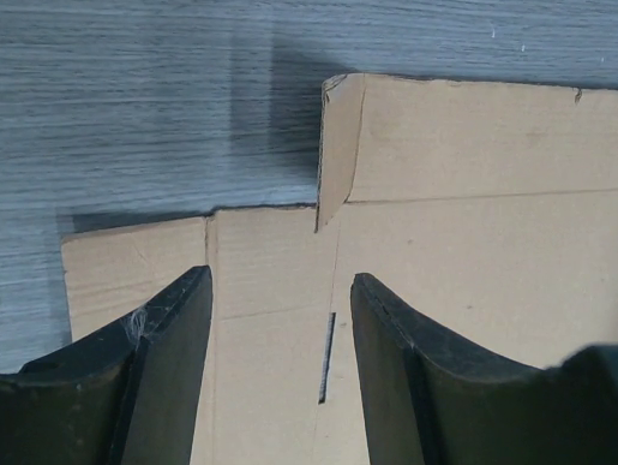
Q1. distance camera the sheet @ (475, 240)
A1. Maybe 0.270 metres.

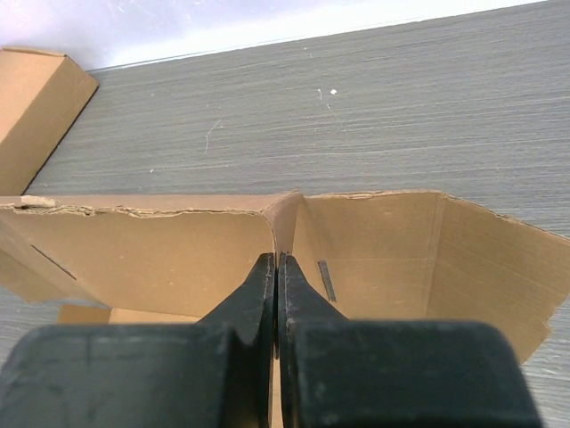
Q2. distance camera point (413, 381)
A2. Maybe 0.031 metres.

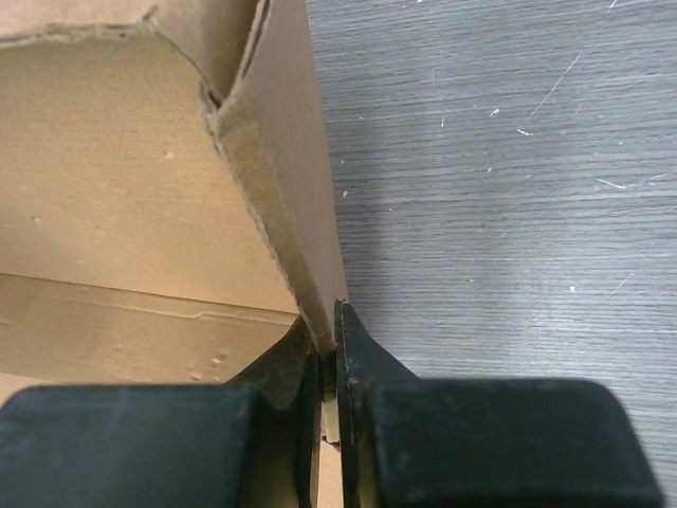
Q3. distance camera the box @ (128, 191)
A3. Maybe 0.162 metres.

